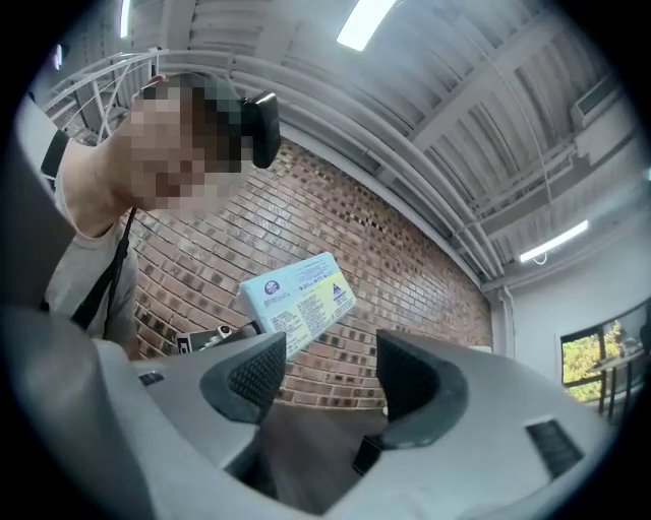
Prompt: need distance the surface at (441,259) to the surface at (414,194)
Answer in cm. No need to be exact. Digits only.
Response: 90

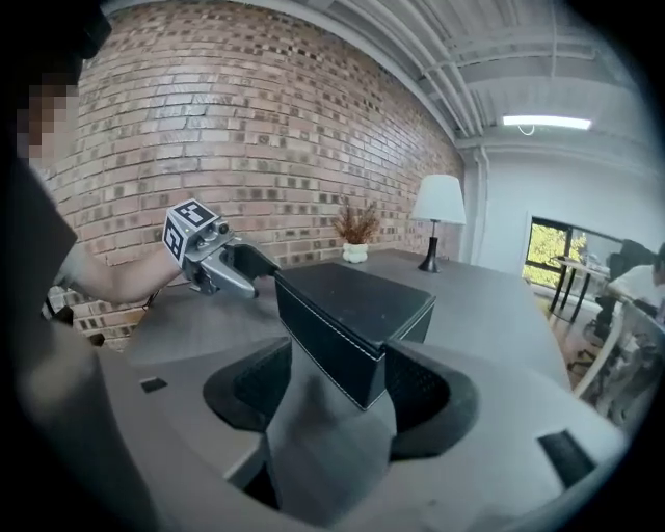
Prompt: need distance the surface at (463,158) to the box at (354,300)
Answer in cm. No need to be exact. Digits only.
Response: 388

